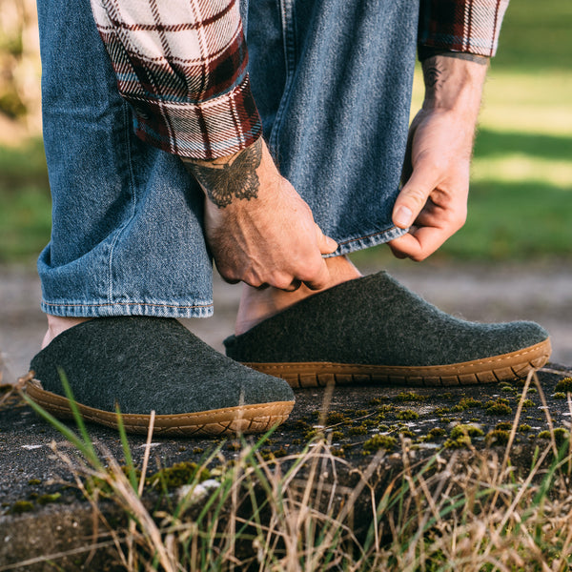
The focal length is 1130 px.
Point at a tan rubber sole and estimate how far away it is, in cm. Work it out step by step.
Position in the image: (413, 373)
Endpoints: (244, 364), (547, 358)
Size in the image = sqrt((547 - 244)**2 + (364 - 358)**2) = 303 px
True size ~ 27.3 cm
Depth = focal length * true size / size in the image = 1130 * 27.3 / 303 = 101.8 cm
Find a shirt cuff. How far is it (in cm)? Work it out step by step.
Position in the image: (200, 124)
Endpoints: (134, 128), (260, 121)
Size in the image = sqrt((260 - 134)**2 + (128 - 121)**2) = 126 px
True size ~ 9.8 cm
Depth = focal length * true size / size in the image = 1130 * 9.8 / 126 = 87.9 cm
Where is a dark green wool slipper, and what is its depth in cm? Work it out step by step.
Position in the image: (384, 340)
Endpoints: (230, 337), (550, 349)
Size in the image = sqrt((550 - 230)**2 + (349 - 337)**2) = 320 px
True size ~ 29.2 cm
Depth = focal length * true size / size in the image = 1130 * 29.2 / 320 = 103.1 cm
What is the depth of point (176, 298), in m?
0.922
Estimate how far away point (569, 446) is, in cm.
84.4
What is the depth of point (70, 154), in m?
0.925
